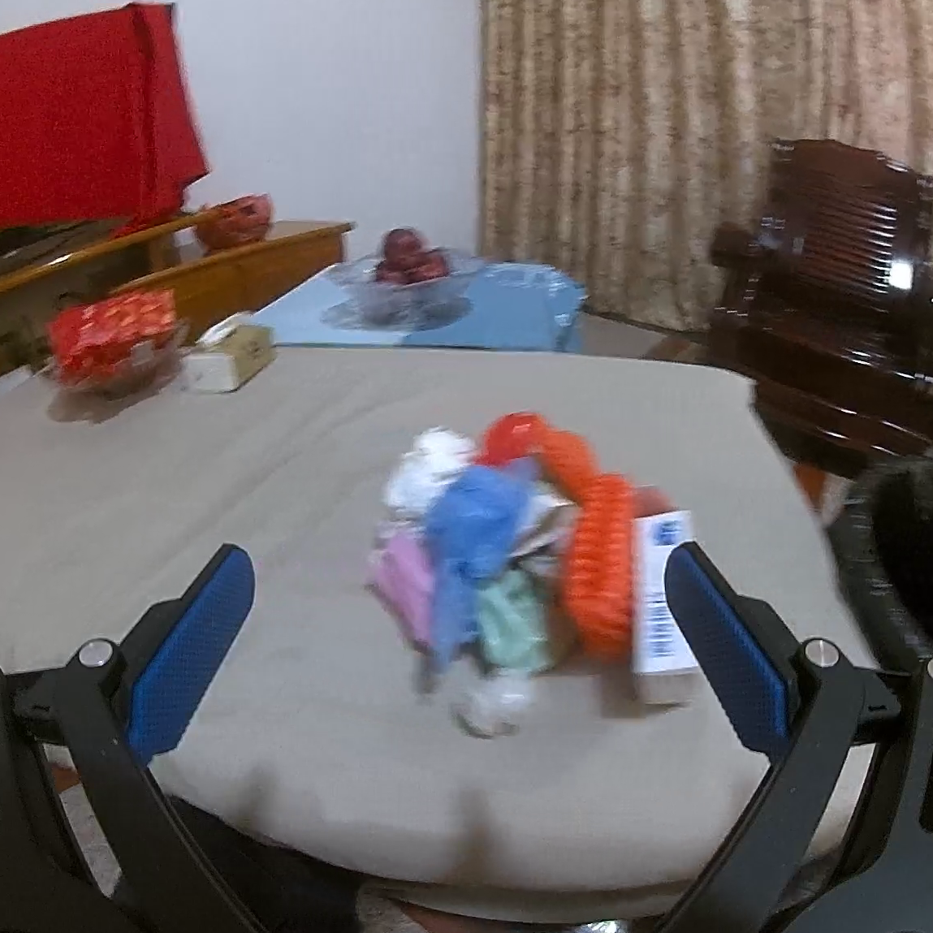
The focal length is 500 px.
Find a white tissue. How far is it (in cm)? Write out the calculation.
Pixel: (438, 456)
Endpoints: (389, 512), (457, 434)
Apparent size = √((457 - 389)² + (512 - 434)²) = 103 px
Real size ≈ 8.0 cm
Depth = focal length · real size / apparent size = 500 · 8.0 / 103 = 38.8 cm
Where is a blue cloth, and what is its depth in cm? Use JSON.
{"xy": [523, 306], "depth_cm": 88.6}
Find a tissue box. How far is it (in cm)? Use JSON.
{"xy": [221, 369], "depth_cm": 60.5}
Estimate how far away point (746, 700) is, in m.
0.066
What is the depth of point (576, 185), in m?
2.243
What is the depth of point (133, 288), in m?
1.067
